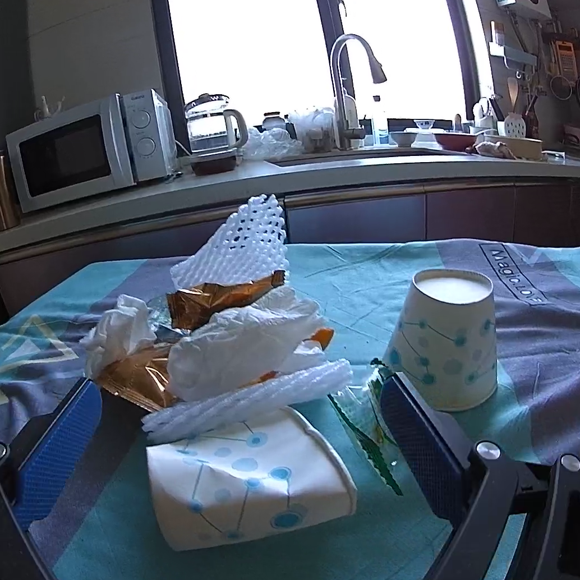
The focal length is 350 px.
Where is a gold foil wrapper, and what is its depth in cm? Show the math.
Position in the image: (191, 307)
Opposite edges: (170, 314), (283, 283)
Span in pixels = sqrt((283 - 170)**2 + (314 - 283)**2) = 117 px
Actual span ~ 9.2 cm
Distance = focal length * actual span / span in pixels = 350 * 9.2 / 117 = 27.5 cm
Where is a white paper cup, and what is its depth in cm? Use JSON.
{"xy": [443, 337], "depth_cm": 16.4}
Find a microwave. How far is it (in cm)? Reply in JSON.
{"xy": [113, 143], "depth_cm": 74.8}
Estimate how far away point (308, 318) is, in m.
0.21
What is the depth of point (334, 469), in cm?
11.9
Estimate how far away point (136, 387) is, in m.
0.21
